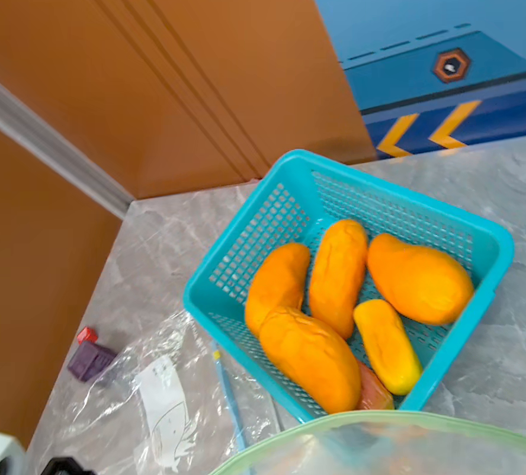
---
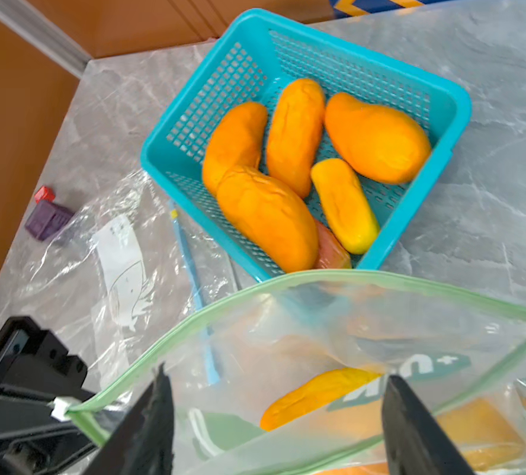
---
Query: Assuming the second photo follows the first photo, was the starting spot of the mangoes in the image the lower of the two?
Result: yes
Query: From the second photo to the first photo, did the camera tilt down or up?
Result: up
